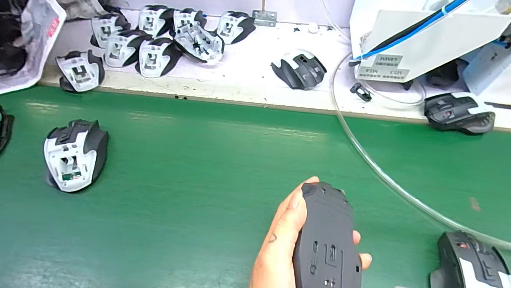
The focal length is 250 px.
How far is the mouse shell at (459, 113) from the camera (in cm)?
41.7
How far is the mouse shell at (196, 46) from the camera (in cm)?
51.6
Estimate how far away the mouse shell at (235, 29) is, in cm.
57.4
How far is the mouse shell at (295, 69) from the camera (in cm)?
47.8
